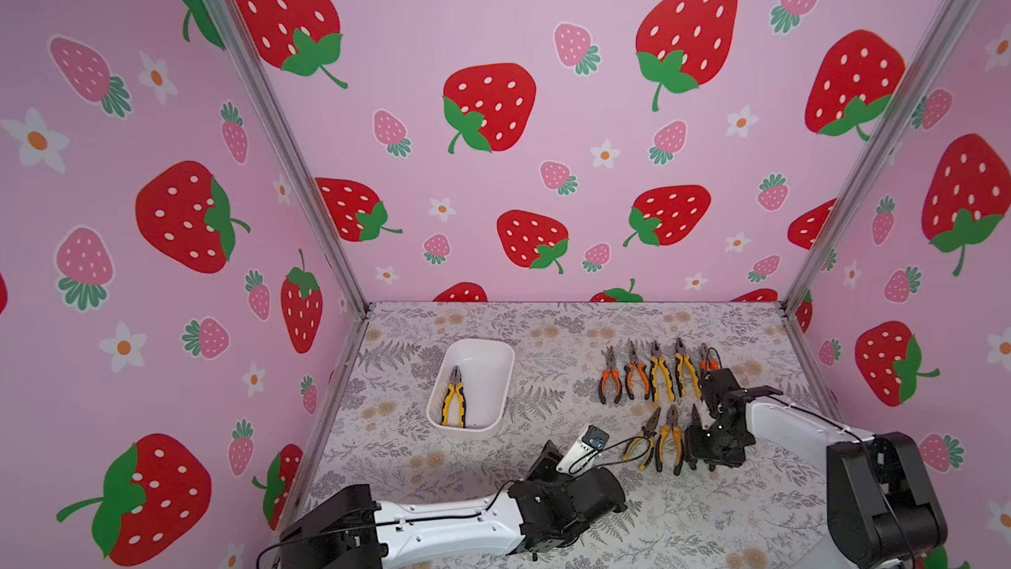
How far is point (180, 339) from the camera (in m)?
0.675
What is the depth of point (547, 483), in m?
0.700
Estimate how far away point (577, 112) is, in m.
0.893
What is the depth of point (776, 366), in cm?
110.9
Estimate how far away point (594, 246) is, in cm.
113.7
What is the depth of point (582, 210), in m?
1.058
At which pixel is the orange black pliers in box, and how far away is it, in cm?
(628, 370), 108.8 cm
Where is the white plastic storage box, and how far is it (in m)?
(486, 366), 1.091 m
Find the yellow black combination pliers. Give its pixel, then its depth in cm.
(456, 386), 104.5 cm
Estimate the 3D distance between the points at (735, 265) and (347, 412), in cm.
102.1
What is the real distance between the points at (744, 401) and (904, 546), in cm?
25.6
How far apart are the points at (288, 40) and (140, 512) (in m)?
0.781
